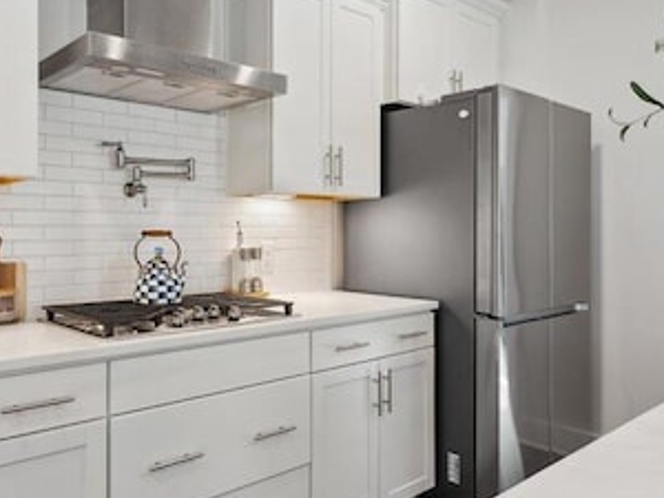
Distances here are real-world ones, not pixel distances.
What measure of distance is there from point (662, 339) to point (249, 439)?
2309mm

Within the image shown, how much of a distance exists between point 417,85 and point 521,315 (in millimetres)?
1234

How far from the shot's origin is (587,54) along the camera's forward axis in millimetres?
3611

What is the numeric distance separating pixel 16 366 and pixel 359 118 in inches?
77.2

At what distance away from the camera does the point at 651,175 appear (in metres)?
3.39

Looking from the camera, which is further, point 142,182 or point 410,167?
point 410,167

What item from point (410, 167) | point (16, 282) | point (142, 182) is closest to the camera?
point (16, 282)

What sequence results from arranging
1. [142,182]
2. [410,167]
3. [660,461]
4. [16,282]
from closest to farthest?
[660,461]
[16,282]
[142,182]
[410,167]

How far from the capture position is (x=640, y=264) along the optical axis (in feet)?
11.2

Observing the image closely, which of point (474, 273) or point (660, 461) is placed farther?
point (474, 273)

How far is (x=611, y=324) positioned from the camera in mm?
3521

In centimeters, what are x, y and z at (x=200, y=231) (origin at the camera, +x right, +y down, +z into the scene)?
(-59, -8, 278)

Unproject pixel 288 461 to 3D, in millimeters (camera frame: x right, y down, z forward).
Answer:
(-157, 735, 2201)

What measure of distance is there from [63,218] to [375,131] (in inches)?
58.6

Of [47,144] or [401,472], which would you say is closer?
[47,144]

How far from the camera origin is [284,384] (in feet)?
7.16

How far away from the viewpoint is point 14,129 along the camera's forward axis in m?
1.85

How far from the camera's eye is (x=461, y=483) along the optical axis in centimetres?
279

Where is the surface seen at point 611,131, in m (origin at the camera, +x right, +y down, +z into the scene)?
(1.45, -0.62, 3.50)

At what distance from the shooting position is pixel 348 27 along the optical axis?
2.94 meters

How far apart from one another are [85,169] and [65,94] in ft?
0.93

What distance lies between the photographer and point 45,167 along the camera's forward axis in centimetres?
224

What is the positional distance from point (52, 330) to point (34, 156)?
54 centimetres
